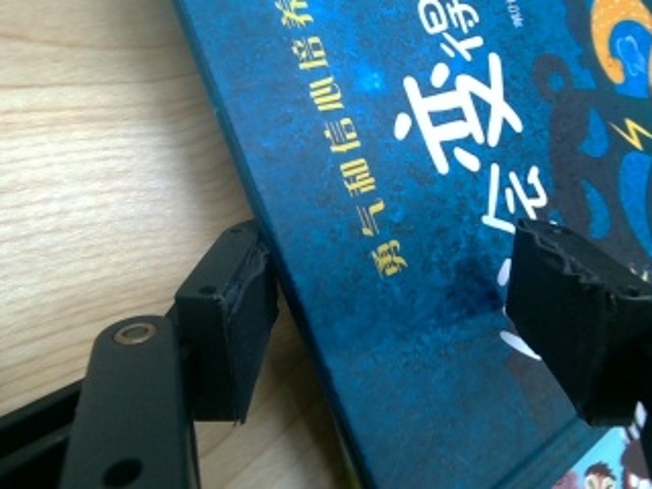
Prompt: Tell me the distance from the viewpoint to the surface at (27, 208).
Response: The camera is 9.5 centimeters from the surface at (27, 208).

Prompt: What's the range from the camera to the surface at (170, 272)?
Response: About 10.4 centimeters from the camera.

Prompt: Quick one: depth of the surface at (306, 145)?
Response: Its depth is about 9.2 centimeters.

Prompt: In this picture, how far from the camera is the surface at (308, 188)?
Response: The surface at (308, 188) sits about 9.0 centimeters away.

